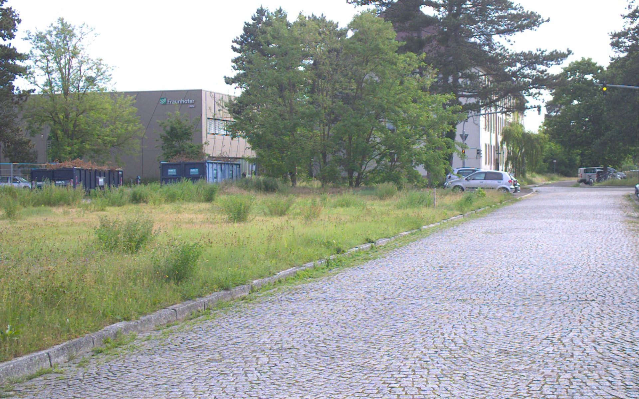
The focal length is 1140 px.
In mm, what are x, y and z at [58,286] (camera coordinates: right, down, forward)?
(-2700, 940, 11882)

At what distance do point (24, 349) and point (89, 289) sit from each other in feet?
7.89

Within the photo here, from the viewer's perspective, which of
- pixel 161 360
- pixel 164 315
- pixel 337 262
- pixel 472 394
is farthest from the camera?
pixel 337 262

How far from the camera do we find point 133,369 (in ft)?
29.8

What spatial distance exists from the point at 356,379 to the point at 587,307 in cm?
495

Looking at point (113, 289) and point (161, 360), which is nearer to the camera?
point (161, 360)

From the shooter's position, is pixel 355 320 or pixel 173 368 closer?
pixel 173 368

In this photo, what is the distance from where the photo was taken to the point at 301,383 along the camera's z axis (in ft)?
27.3

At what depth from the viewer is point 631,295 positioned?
13669 millimetres

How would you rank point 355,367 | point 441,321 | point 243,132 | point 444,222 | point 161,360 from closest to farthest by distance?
1. point 355,367
2. point 161,360
3. point 441,321
4. point 444,222
5. point 243,132

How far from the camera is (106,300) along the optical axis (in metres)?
12.0

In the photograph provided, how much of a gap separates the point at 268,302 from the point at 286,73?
47.4m

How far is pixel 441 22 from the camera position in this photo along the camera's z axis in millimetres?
78834

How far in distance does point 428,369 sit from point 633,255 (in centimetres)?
1221

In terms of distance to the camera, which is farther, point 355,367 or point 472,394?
point 355,367

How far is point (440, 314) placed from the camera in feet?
39.0

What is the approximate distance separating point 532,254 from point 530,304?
7289 mm

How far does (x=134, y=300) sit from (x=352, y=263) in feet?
26.4

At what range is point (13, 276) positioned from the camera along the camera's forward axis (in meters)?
12.0

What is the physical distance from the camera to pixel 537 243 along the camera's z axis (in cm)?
2287

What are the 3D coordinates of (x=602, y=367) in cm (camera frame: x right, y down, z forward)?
(219, 131, 877)

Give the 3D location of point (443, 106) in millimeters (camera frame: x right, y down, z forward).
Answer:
(7015, -4915, 63637)

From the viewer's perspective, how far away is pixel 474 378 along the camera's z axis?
8468 mm
